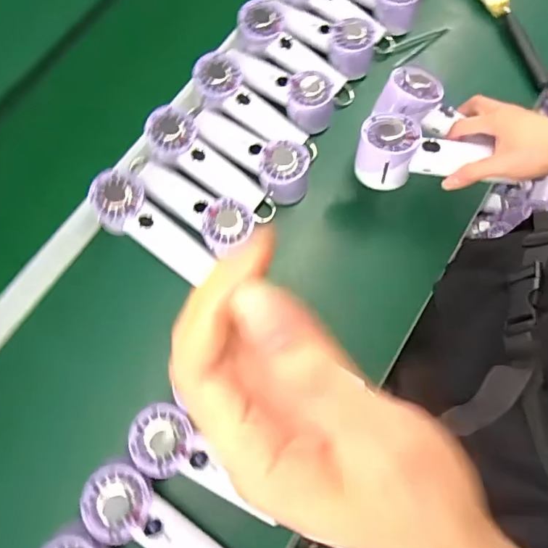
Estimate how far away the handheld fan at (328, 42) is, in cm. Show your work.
Edge pixels: (277, 2), (366, 74)
Real span: about 16.6 cm
Apparent span = sqrt((366 - 277)^2 + (74 - 2)^2) = 114 px
Focal length: about 480 px
Depth = focal length * real span / apparent span = 480 * 16.6 / 114 = 69.9 cm
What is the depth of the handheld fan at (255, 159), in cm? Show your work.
Edge pixels: (194, 121), (309, 165)
Real span: about 16.0 cm
Apparent span = sqrt((309 - 194)^2 + (165 - 121)^2) = 123 px
Depth = focal length * real span / apparent span = 480 * 16.0 / 123 = 62.4 cm
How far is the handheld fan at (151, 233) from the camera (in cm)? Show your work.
Edge pixels: (96, 177), (200, 283)
Real span: about 18.2 cm
Apparent span = sqrt((200 - 96)^2 + (283 - 177)^2) = 148 px
Depth = focal length * real span / apparent span = 480 * 18.2 / 148 = 59.0 cm
